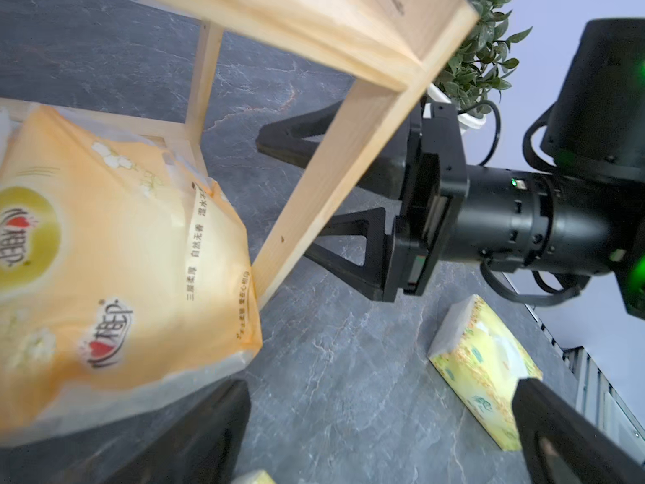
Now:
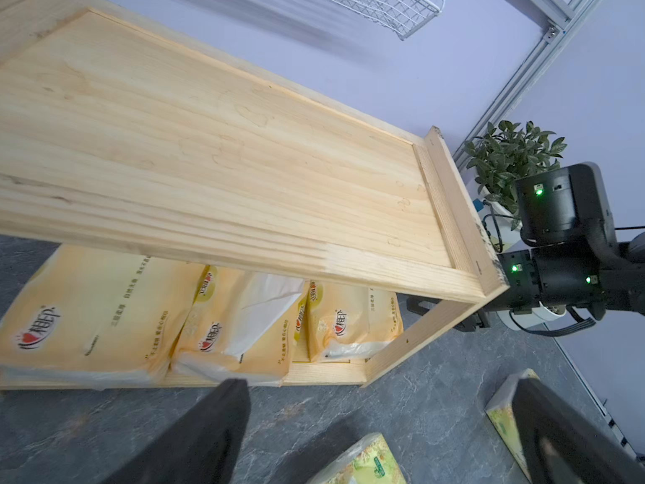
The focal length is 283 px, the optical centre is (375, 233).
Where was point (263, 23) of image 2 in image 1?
out of view
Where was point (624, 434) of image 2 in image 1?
[553, 335]
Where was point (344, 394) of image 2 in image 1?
hidden
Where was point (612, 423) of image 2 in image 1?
[543, 327]
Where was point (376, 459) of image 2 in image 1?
out of view
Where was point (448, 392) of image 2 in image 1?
[379, 347]
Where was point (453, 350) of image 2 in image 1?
hidden
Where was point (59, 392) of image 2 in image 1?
out of view
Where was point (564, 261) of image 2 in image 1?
moved
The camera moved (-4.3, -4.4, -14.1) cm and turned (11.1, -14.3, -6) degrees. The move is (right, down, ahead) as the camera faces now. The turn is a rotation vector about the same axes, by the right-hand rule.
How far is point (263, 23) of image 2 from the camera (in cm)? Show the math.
Match in image 1: out of view, so can't triangulate
Depth by eye ≈ 41.0 cm
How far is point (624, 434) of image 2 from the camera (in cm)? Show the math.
Match in image 1: (553, 335)
Lens distortion: small, but non-square pixels can throw off triangulation
Depth by eye ≈ 55.2 cm
